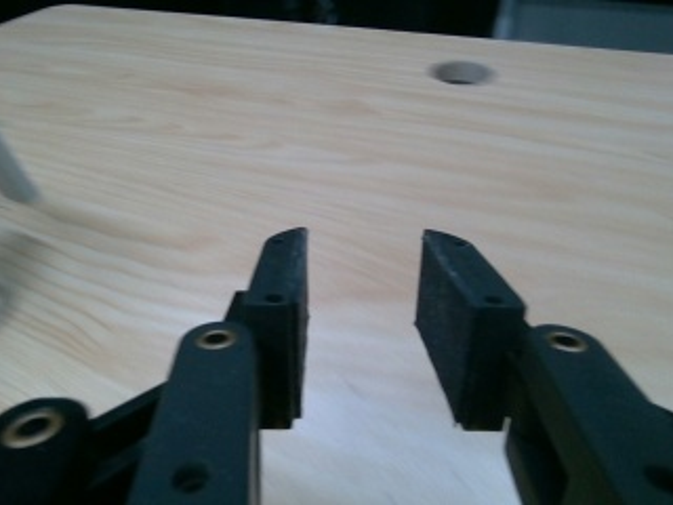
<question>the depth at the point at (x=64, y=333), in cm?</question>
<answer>19 cm</answer>
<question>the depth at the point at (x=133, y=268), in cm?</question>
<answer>22 cm</answer>
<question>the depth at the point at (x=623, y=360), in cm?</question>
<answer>17 cm</answer>
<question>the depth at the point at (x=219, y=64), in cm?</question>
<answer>41 cm</answer>
